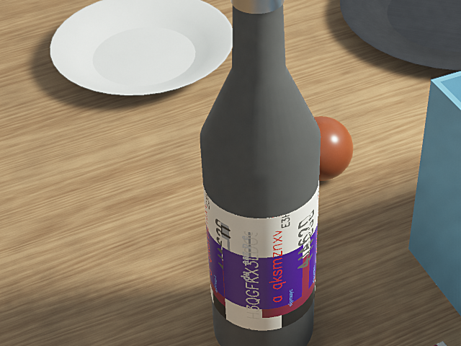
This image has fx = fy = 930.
For the spot at pixel (449,290) and the plate located at (141,45), whose distance to the camera is larger? It would be the plate located at (141,45).
In this image, is the spot at pixel (171,77) over 200 cm away from the camera? no
Of the spot at pixel (158,13) and the spot at pixel (419,125), which sits deeper in the scene? The spot at pixel (158,13), by depth.
